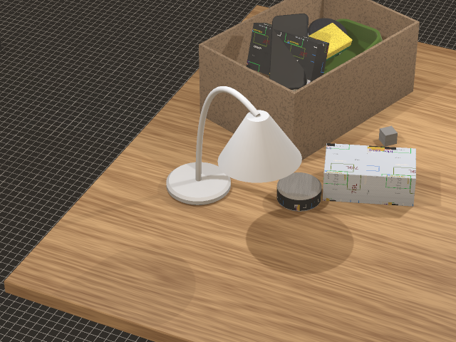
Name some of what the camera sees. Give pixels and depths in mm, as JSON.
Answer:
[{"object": "can", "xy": [299, 192], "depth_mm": 2575}, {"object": "box", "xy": [370, 174], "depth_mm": 2564}]

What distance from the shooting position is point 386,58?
109.59 inches

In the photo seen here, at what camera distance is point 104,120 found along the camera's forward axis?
4133mm

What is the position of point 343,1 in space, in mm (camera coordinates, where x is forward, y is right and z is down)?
(2942, 249, -363)

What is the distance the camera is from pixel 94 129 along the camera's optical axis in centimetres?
409.7

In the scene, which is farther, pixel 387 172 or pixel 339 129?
pixel 339 129

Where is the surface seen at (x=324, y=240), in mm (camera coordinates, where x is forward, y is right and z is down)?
(2514, 177, 127)

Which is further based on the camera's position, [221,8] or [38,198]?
[221,8]

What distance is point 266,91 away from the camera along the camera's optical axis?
8.718ft

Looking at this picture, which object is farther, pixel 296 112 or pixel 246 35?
pixel 246 35

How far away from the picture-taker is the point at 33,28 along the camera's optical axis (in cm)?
457.4

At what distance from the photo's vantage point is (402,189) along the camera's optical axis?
2573 millimetres

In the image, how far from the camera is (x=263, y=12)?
9.347 ft

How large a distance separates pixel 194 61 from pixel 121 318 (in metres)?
2.145

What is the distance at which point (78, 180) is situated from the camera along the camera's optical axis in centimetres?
389.0

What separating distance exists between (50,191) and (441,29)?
1498 mm

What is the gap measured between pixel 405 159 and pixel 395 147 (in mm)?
41

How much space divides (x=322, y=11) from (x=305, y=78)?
1.152 feet
